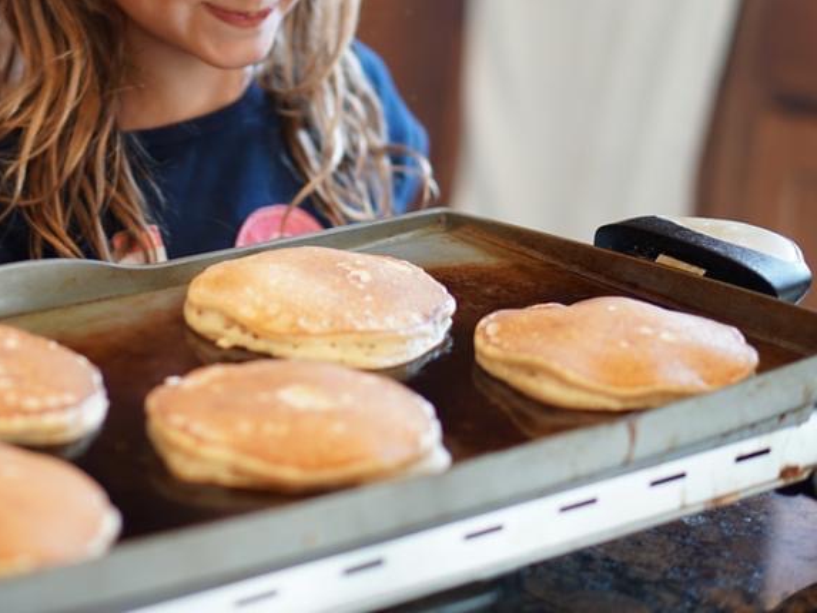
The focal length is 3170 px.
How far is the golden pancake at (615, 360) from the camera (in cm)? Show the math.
Endpoints: (474, 353), (758, 353)
Physical size ~ 10.9 cm
Size in the image = 758 - 474 = 284 px
Distance from the camera = focal length * physical size / size in the image = 3170 * 10.9 / 284 = 121.7 cm
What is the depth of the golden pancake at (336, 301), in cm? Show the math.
Endpoints: (188, 286), (452, 323)
Physical size ~ 10.5 cm
Size in the image = sqrt((452 - 188)**2 + (323 - 286)**2) = 267 px
Distance from the camera = focal length * physical size / size in the image = 3170 * 10.5 / 267 = 124.7 cm
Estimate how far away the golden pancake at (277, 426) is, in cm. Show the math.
Endpoints: (145, 426), (440, 426)
Physical size ~ 10.6 cm
Size in the image = 440 - 145 = 295 px
Distance from the camera = focal length * physical size / size in the image = 3170 * 10.6 / 295 = 113.9 cm
